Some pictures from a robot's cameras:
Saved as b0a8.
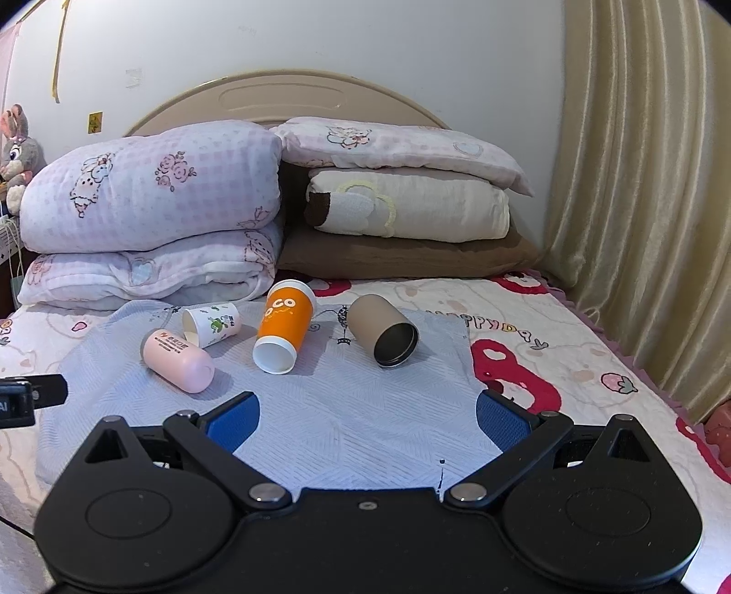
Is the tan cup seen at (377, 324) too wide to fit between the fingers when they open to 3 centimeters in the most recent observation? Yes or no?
Yes
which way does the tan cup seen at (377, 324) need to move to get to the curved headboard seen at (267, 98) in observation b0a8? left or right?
Left
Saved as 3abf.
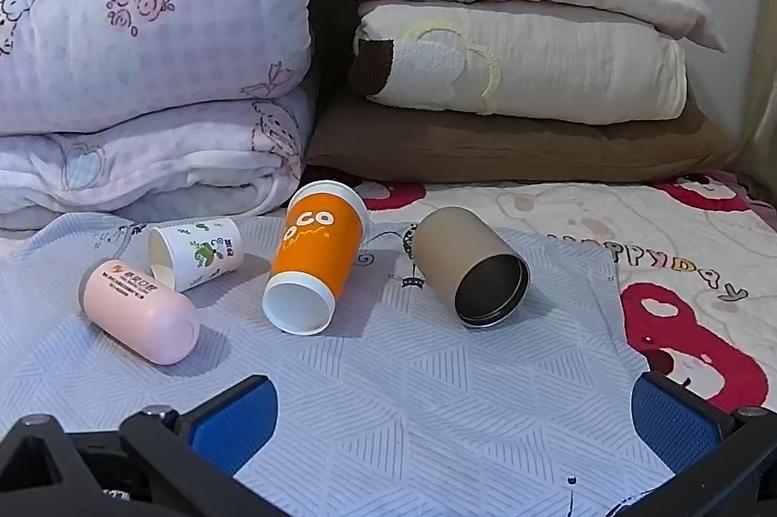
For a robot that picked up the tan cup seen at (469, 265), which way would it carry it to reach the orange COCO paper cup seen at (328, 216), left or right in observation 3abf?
Left
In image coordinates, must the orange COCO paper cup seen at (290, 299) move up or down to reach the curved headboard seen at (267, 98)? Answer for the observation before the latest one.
Up
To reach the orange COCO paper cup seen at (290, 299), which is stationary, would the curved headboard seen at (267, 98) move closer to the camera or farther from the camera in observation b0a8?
Closer
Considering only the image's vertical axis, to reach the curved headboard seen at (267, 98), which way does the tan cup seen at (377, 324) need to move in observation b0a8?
Up
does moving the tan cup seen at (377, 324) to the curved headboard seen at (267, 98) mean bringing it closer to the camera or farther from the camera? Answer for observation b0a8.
Farther
